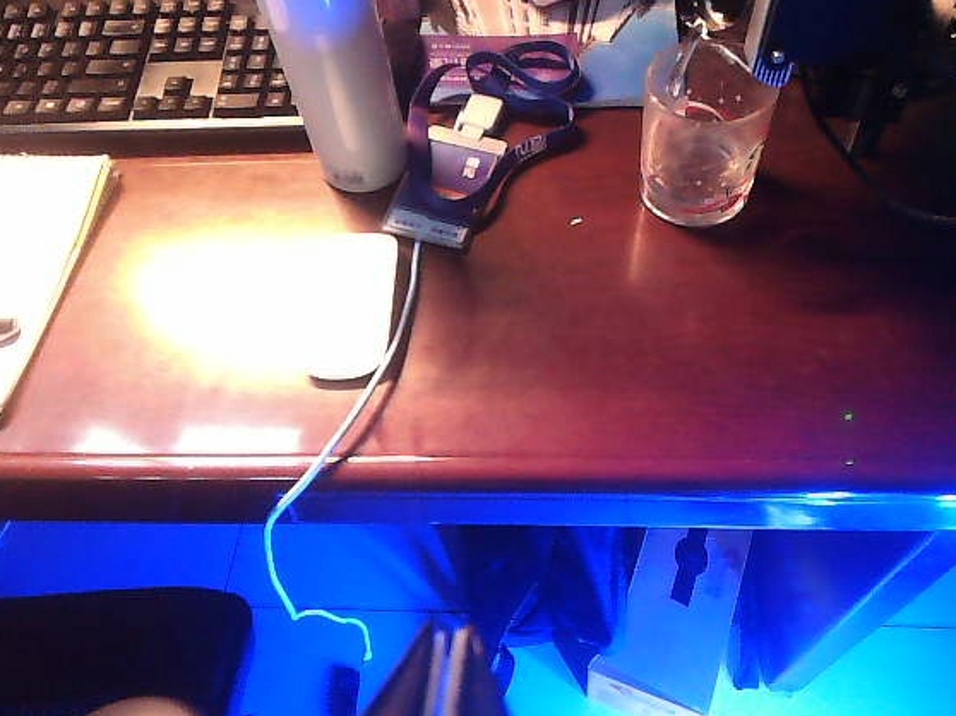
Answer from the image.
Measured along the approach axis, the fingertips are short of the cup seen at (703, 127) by 378 millimetres.
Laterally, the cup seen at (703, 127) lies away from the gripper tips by 107 millimetres to the right.
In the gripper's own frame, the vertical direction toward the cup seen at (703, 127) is down.
